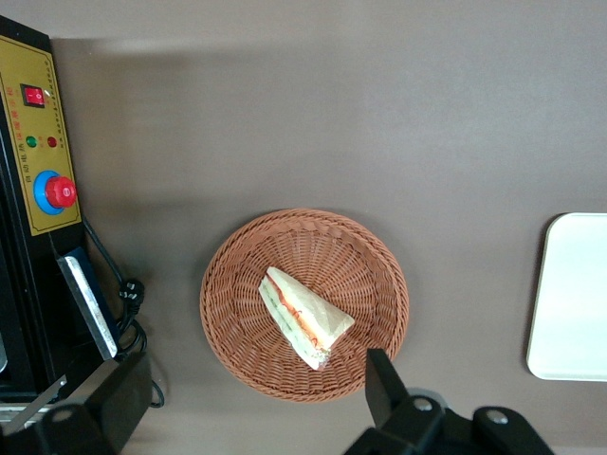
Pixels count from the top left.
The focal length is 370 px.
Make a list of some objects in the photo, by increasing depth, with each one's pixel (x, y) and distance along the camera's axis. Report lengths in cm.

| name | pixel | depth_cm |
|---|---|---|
| wrapped sandwich | [311, 324] | 46.3 |
| brown wicker basket | [334, 256] | 53.7 |
| white plastic tray | [568, 340] | 56.0 |

